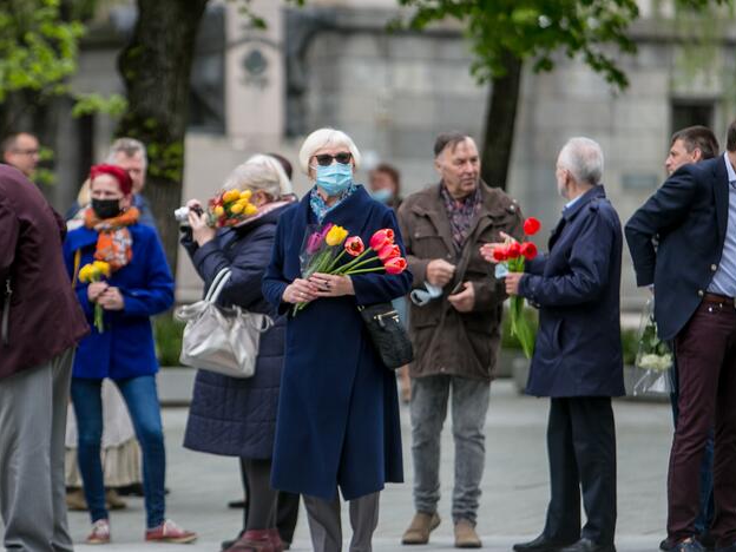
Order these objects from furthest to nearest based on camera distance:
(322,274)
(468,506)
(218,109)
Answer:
(218,109), (468,506), (322,274)

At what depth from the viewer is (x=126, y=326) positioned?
68.3 ft

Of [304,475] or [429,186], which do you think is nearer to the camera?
[304,475]

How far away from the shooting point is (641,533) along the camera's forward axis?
20311mm

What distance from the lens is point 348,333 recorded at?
16140 millimetres

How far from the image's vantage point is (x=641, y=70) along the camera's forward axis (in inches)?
2482

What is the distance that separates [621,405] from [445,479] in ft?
30.6

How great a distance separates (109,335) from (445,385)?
1.99m

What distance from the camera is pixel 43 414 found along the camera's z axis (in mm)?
17143

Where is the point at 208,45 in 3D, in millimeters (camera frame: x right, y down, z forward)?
(-2541, -3666, 57386)

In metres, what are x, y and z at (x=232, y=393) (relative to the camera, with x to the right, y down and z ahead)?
(-0.70, 0.60, 18.59)

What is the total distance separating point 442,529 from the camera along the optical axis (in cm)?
2125

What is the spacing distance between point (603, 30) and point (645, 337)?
18941mm

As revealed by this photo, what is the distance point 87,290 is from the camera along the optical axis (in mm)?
20643

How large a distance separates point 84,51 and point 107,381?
140 ft

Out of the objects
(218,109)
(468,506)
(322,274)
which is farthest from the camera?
(218,109)

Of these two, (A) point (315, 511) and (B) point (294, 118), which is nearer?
(A) point (315, 511)

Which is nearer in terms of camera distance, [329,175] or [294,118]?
[329,175]

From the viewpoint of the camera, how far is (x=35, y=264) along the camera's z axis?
17.0 meters

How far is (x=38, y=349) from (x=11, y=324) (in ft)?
0.57

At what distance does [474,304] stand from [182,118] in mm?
13954

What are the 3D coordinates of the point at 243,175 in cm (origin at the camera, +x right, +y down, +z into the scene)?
(-66, -53, 1904)

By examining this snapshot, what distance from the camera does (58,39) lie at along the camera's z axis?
52931 mm
